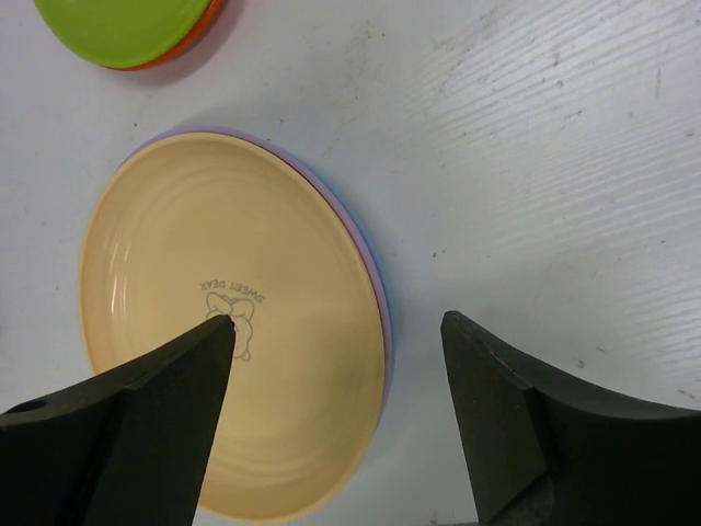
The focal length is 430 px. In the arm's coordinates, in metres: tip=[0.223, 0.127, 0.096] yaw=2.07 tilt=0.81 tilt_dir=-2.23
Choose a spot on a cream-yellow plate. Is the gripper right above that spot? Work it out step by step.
Cream-yellow plate: pixel (205, 229)
Spot straight below the gripper: (369, 302)
Error right in the image ≈ -0.101 m
Error up in the image ≈ 0.028 m
Image right, in the arm's axes = (cos(yaw), sin(yaw)) = (cos(2.07), sin(2.07)) = (-0.479, 0.878)
Image up, in the arm's axes = (-sin(yaw), cos(yaw)) = (-0.878, -0.479)
Move = error right × image right + error up × image up = -0.101 × (-0.479, 0.878) + 0.028 × (-0.878, -0.479) = (0.024, -0.102) m
New position = tip + move = (0.223, 0.127) + (0.024, -0.102) = (0.247, 0.025) m
Distance to move = √(0.024² + (-0.102)²) = 0.105 m
Lined up (within 0.02 m)? 0.105 ≥ 0.02, so no
